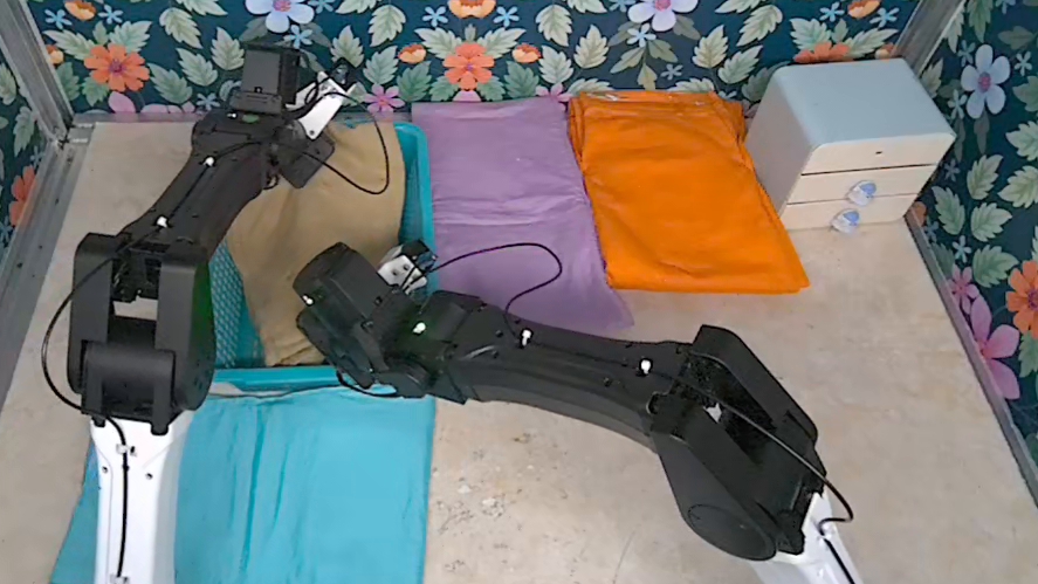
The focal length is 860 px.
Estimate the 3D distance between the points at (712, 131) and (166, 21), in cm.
75.3
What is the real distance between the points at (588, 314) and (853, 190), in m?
0.360
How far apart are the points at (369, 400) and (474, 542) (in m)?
0.185
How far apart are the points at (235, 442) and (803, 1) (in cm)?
89.2
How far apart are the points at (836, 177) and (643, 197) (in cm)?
22.6
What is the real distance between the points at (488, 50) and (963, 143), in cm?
61.4
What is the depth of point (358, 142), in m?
1.045
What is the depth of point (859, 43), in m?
1.173
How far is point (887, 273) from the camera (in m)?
1.067
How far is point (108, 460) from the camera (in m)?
0.628
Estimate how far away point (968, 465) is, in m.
0.917
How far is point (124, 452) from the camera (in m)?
0.626
